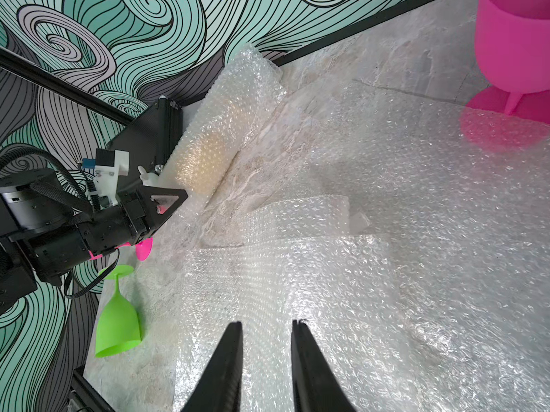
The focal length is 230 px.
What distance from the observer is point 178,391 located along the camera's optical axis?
0.40 metres

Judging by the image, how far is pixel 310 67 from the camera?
41.7 cm

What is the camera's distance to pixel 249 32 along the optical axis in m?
0.44

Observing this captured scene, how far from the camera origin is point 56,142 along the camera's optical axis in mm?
629

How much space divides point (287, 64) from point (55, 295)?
821 mm

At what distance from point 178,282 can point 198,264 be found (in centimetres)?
6.3

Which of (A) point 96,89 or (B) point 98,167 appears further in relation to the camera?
(A) point 96,89

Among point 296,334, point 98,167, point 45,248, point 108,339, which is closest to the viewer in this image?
point 296,334

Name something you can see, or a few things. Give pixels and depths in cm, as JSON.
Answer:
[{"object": "upright magenta goblet", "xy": [529, 46], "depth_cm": 14.3}, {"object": "lime goblet", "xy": [117, 321], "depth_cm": 48.3}, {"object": "white rabbit", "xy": [145, 176], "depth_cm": 46.8}]

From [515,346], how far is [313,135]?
0.32 m

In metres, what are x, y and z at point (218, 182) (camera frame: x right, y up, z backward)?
(-0.116, 0.045, -0.470)

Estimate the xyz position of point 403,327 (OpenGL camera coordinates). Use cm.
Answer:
(14.0, -12.4, -26.4)

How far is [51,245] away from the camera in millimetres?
271

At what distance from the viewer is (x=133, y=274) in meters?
0.55

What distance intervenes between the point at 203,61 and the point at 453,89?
0.47 meters

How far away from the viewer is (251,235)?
1.290 feet

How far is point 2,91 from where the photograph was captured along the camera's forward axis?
54.2 centimetres

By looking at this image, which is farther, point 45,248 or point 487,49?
point 45,248
